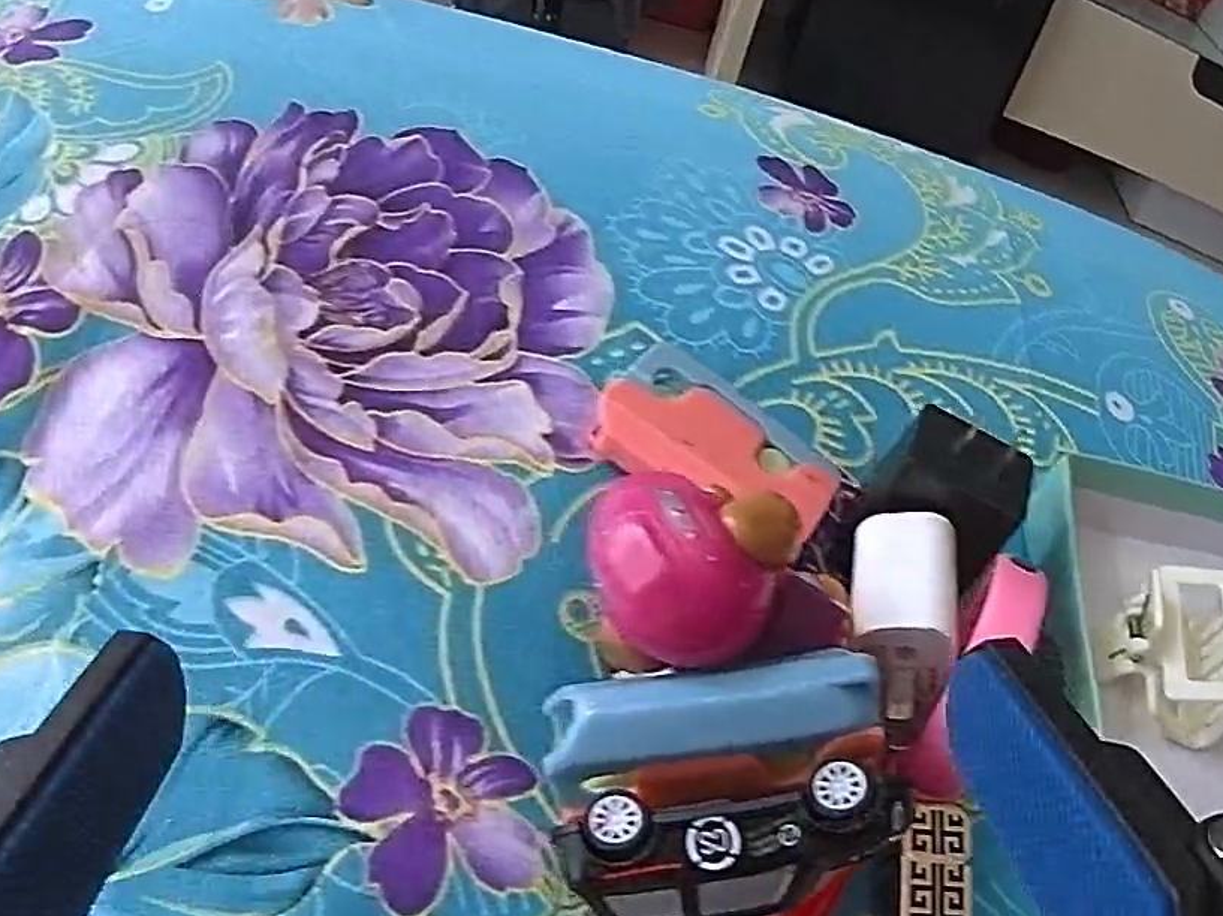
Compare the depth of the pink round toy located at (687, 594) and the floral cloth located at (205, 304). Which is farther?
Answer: The floral cloth
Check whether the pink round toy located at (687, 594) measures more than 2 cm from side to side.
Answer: Yes
